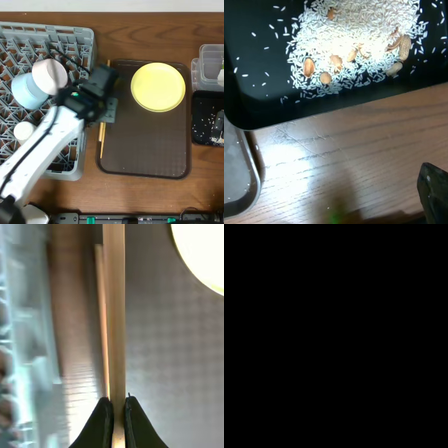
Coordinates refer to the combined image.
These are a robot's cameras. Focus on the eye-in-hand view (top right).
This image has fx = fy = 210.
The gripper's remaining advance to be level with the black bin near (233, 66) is seven inches.
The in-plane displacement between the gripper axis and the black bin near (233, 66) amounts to three inches to the left and zero inches up.
